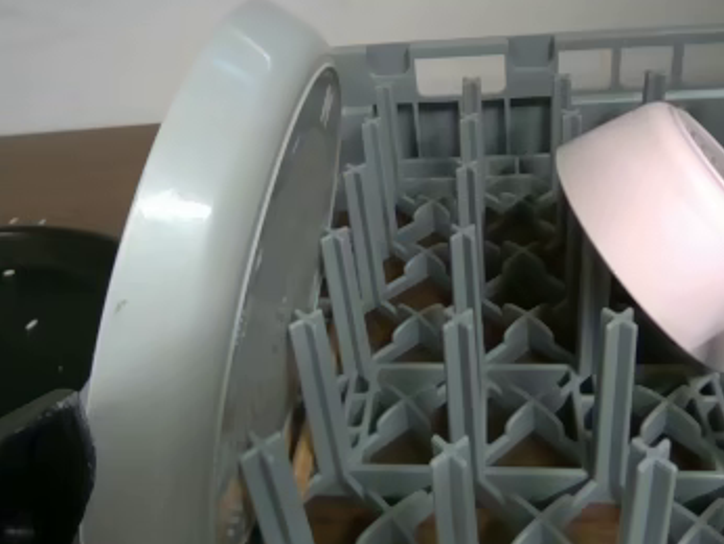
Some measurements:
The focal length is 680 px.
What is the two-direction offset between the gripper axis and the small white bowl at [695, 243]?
Right by 10.7 centimeters / down by 5.7 centimeters.
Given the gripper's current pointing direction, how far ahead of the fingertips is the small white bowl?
About 15.1 centimeters.
